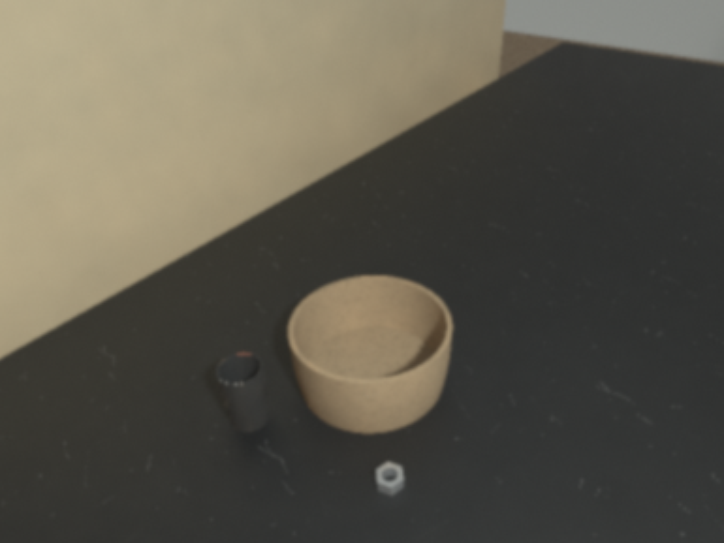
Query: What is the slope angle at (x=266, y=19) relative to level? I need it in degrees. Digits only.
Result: 90
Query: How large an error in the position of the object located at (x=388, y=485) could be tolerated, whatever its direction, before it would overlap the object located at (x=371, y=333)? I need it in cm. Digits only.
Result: 3.6
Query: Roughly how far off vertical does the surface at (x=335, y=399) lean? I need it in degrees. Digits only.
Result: 3
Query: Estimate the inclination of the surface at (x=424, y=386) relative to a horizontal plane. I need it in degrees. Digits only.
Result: 87
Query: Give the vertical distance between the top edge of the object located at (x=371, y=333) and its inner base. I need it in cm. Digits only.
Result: 5.8
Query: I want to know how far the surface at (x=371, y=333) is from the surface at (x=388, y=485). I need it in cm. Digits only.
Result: 17.6
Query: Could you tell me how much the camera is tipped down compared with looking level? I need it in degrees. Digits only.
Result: 35
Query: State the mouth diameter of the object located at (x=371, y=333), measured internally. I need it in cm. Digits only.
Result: 13.3
